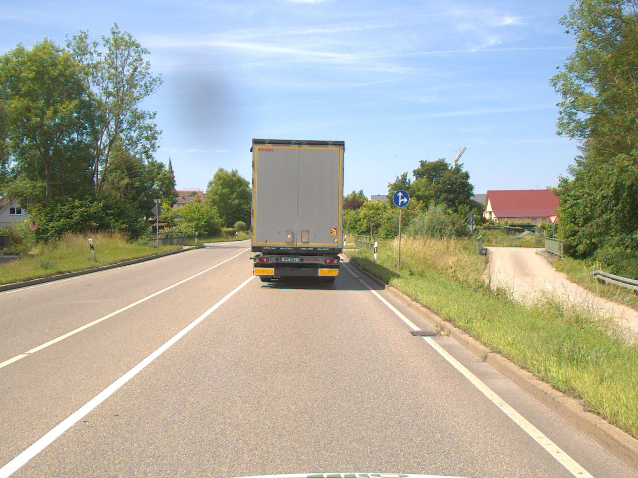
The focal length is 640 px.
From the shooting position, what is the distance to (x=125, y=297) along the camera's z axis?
1504 centimetres

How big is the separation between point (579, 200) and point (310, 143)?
20840 mm

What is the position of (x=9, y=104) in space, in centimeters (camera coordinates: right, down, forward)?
(-1983, -824, 4134)

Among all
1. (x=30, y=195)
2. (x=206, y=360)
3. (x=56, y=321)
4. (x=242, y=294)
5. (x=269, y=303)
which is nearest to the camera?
(x=206, y=360)

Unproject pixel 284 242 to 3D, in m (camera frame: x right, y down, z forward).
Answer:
(-0.92, 0.09, 17.25)

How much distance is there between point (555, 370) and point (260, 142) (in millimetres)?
12201

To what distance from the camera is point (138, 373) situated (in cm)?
696

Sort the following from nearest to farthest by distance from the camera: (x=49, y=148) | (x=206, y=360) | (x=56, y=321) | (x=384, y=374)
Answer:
(x=384, y=374), (x=206, y=360), (x=56, y=321), (x=49, y=148)

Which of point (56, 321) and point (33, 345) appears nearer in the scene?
point (33, 345)

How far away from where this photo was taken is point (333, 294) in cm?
1652

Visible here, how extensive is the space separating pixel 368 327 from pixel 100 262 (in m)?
18.2

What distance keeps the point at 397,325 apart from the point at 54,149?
3923 centimetres

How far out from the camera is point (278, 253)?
19.8 meters

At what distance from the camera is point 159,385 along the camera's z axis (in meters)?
6.51

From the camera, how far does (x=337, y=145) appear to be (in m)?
17.3

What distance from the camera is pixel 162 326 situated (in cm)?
1043

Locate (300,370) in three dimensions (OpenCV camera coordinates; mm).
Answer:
(-203, 1409, 7242)

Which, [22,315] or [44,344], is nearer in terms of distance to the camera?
[44,344]

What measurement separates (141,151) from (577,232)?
35.9m

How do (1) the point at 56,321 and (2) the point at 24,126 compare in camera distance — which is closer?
(1) the point at 56,321

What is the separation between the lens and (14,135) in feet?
136

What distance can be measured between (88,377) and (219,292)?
975 centimetres

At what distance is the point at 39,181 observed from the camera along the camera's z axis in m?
50.6
